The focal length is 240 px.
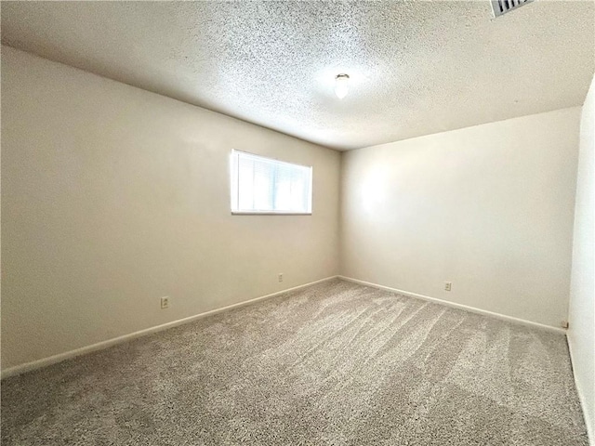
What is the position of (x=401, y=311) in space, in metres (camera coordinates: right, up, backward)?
(1.29, -1.11, -2.95)

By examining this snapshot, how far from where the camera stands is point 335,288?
3869 millimetres

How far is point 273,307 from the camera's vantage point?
3049 mm

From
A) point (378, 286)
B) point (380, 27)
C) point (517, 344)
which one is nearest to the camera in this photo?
point (380, 27)

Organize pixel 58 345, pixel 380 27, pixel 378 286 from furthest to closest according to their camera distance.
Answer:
pixel 378 286, pixel 58 345, pixel 380 27

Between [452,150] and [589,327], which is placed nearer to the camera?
[589,327]

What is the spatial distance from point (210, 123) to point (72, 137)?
122 cm

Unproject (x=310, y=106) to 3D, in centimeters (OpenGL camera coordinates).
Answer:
(14, 123, -250)

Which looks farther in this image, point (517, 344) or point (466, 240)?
point (466, 240)

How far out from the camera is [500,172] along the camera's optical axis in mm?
2771

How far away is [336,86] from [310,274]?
2815mm

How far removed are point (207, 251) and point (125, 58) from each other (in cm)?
184

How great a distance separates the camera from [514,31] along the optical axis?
1408 mm

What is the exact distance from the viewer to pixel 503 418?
55.6 inches

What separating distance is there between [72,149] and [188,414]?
7.00ft

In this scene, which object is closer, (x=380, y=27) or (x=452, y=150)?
(x=380, y=27)

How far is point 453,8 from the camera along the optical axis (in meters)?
1.27

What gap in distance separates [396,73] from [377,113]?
30.8 inches

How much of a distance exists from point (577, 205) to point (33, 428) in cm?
436

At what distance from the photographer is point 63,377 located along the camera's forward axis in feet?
5.55

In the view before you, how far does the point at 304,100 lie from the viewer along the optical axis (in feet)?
7.79

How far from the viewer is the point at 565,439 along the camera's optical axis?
1283 millimetres

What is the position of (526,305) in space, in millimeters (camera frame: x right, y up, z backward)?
(2561, -920, -2641)
